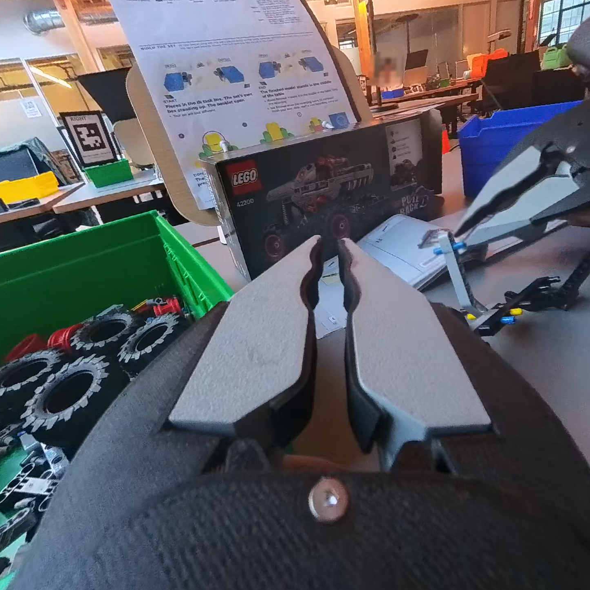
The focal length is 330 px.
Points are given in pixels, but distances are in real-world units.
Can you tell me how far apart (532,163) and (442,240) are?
0.439 ft

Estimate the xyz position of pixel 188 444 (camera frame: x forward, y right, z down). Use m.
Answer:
(0.066, -0.019, 0.027)

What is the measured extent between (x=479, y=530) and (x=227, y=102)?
0.52 metres

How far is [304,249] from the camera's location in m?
0.12

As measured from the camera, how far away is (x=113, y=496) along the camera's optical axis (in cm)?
6.1

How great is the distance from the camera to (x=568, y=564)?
0.04 meters

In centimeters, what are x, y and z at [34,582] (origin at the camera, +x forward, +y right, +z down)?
(5.3, -3.5, 3.9)

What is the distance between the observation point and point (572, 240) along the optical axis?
312 mm

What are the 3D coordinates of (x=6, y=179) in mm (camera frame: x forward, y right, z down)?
(2450, -1934, -812)

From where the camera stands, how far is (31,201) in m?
1.64

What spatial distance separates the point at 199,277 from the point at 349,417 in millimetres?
160

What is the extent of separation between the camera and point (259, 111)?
46.3cm

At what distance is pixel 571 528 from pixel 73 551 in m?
0.07

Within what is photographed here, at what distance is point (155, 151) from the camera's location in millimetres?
426

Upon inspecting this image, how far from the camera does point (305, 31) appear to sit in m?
0.50

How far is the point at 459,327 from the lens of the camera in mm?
83
